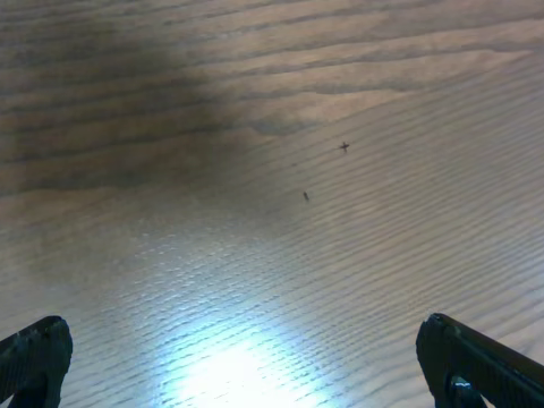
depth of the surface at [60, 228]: 17 centimetres
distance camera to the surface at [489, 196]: 25 centimetres
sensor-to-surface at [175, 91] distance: 19 centimetres
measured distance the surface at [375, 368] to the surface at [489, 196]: 13 centimetres
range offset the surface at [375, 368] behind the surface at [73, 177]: 4 centimetres
